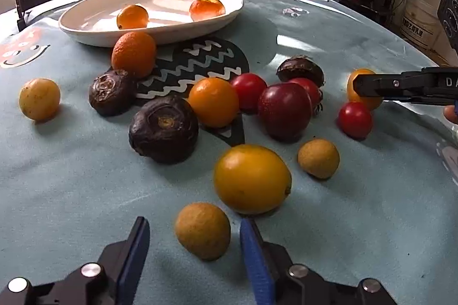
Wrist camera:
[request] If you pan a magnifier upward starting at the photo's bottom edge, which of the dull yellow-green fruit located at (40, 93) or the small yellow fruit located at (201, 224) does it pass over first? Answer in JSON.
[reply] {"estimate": "the small yellow fruit"}
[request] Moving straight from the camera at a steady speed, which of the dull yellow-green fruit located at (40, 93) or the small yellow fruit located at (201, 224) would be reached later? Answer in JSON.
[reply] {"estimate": "the dull yellow-green fruit"}
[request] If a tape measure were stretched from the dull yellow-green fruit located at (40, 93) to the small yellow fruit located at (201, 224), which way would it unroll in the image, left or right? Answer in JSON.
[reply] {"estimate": "right"}
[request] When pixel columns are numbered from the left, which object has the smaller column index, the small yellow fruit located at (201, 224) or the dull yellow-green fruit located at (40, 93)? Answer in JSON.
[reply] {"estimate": "the dull yellow-green fruit"}
